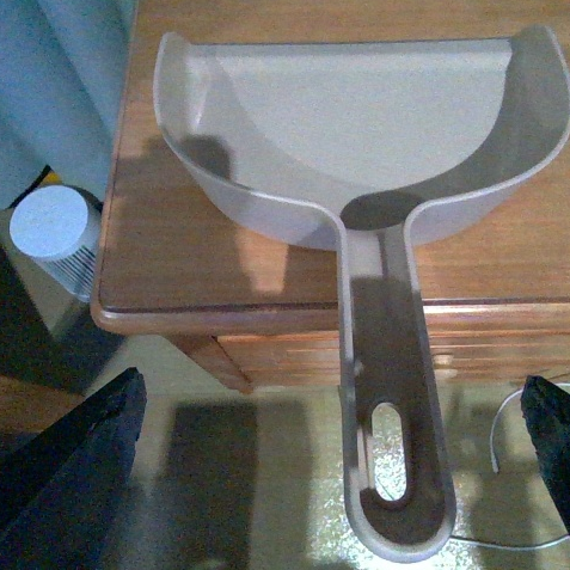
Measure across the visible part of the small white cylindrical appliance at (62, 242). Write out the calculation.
Actual span ≈ 10.7 cm
Edges: (41, 267), (92, 208)
Span in pixels = √((92 − 41)² + (267 − 208)²) = 78 px
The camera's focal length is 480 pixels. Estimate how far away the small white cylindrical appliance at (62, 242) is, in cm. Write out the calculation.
Distance = focal length × actual span ÷ span in pixels = 480 × 10.7 ÷ 78 = 65.8 cm
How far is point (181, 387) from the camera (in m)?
0.742
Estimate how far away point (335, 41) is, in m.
0.323
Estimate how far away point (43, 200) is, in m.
0.657
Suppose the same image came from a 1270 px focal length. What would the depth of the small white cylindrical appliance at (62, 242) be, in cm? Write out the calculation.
Distance = focal length × actual span ÷ span in pixels = 1270 × 10.7 ÷ 78 = 174.2 cm
